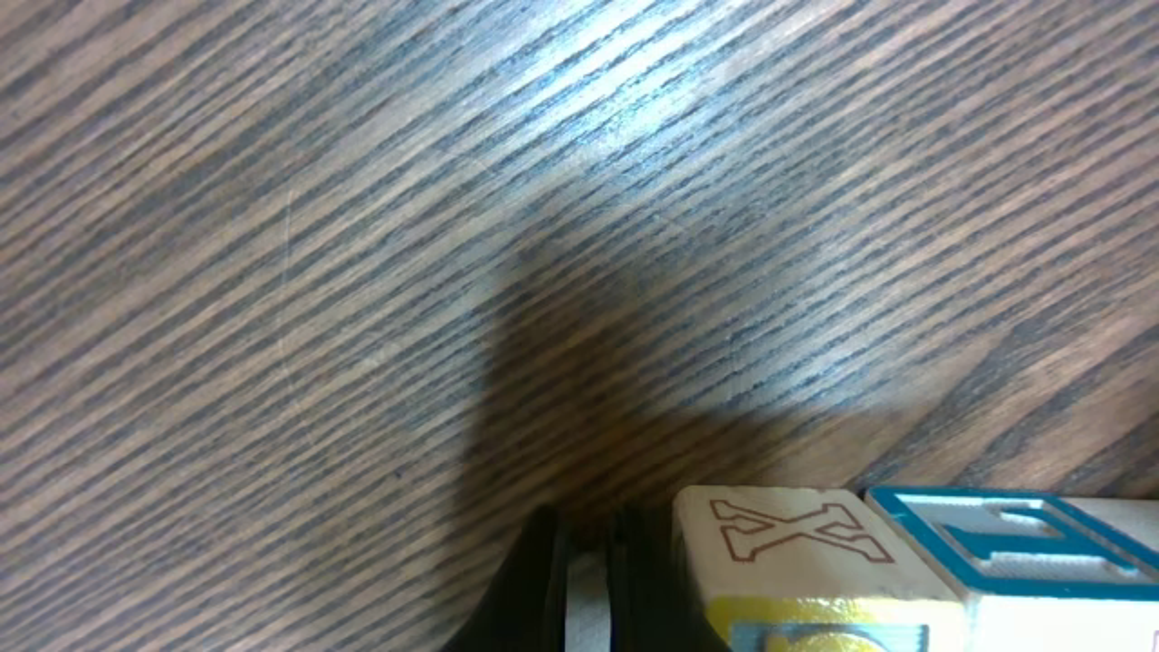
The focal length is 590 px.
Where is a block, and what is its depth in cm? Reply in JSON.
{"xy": [810, 580], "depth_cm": 7.4}
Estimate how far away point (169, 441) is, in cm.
9.7
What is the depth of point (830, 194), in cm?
8.7
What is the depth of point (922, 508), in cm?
8.9
